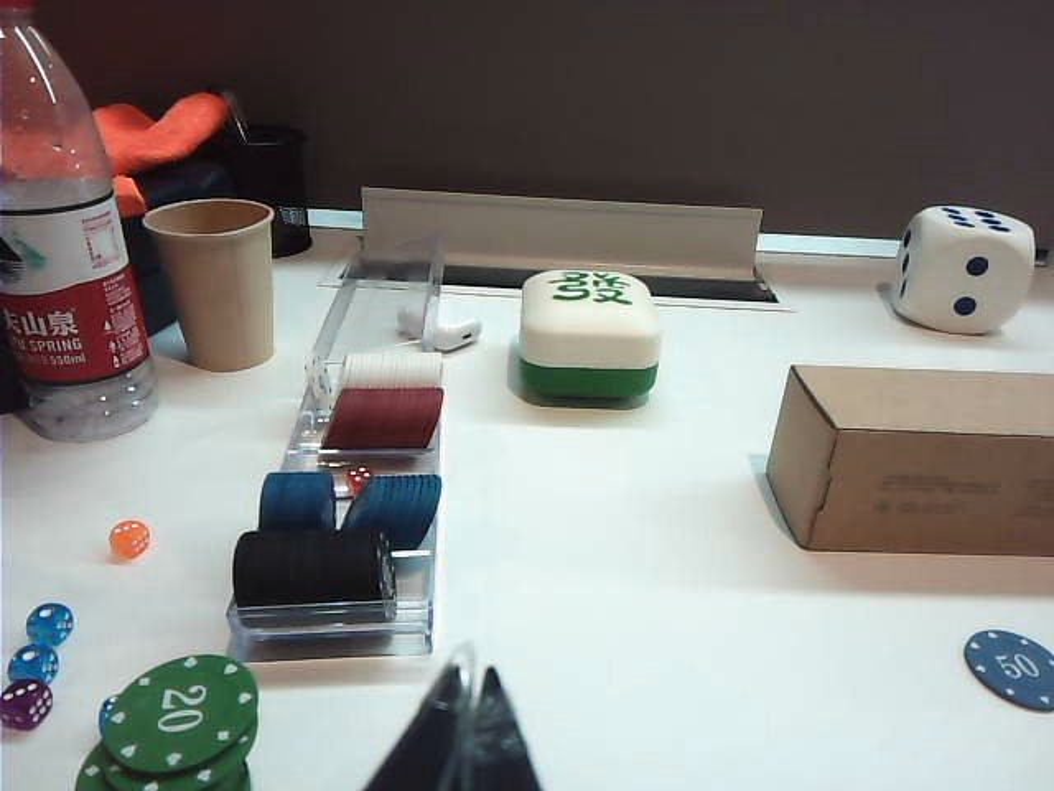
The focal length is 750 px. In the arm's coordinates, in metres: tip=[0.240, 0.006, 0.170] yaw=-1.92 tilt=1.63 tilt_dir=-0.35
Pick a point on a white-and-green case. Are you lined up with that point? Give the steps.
White-and-green case: pixel (588, 336)
Where the gripper would land if lowered vertically: below the image
Gap right in the image ≈ 0.034 m
Gap up in the image ≈ 0.339 m
Image right, in the arm's axes = (cos(yaw), sin(yaw)) = (cos(-1.92), sin(-1.92)) = (-0.342, -0.940)
Image up, in the arm's axes = (-sin(yaw), cos(yaw)) = (0.940, -0.342)
Move = gap right × image right + gap up × image up = 0.034 × (-0.342, -0.940) + 0.339 × (0.940, -0.342) = (0.307, -0.148) m
Target = tip + move = (0.240, 0.006) + (0.307, -0.148) = (0.547, -0.142) m
Distance to move = √(0.307² + (-0.148)²) = 0.341 m
Lined up (within 0.02 m)? 0.341 ≥ 0.02, so no
